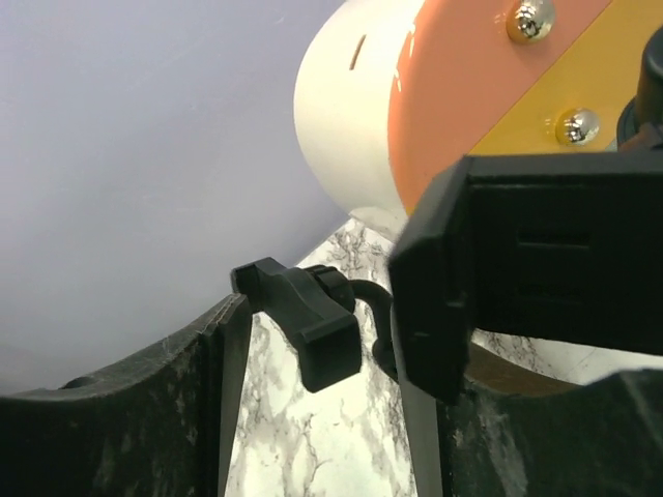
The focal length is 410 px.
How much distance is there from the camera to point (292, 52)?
1.733 ft

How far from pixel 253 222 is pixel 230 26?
0.26 m

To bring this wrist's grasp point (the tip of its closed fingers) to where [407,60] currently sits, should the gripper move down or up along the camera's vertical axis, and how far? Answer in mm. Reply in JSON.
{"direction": "up", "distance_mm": 114}

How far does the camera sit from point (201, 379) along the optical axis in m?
0.10

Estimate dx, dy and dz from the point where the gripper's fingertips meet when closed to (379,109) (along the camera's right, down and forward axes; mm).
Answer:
(30, -95, 67)

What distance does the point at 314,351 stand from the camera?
5.39 inches

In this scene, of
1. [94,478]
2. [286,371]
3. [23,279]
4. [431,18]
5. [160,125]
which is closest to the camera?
[94,478]

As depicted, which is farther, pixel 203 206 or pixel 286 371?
pixel 203 206

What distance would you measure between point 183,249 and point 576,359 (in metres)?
0.52

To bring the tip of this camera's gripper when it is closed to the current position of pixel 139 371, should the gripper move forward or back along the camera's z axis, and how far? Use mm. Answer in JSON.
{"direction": "back", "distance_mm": 70}

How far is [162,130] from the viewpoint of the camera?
1.730 feet

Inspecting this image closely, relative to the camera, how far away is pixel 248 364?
537 mm

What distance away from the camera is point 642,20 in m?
0.24

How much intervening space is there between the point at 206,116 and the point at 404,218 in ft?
1.29

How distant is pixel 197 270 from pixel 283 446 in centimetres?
32.2

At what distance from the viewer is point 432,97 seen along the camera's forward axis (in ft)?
0.69

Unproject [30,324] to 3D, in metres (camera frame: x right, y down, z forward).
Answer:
(-0.456, 0.110, 0.601)

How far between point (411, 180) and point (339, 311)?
10.5 cm

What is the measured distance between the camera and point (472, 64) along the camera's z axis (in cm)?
21.1

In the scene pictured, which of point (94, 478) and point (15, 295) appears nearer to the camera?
point (94, 478)

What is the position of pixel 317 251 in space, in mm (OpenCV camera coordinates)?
(-26, -1, 609)

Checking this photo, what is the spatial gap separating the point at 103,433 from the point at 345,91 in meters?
0.24

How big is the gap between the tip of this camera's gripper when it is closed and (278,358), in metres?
0.38

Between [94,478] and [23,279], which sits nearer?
[94,478]

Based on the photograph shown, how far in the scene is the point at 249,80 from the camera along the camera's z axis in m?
0.53

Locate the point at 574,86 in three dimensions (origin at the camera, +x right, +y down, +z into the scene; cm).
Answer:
(14.3, -9.8, 23.9)

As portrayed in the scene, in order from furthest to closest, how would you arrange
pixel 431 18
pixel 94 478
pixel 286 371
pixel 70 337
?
1. pixel 70 337
2. pixel 286 371
3. pixel 431 18
4. pixel 94 478
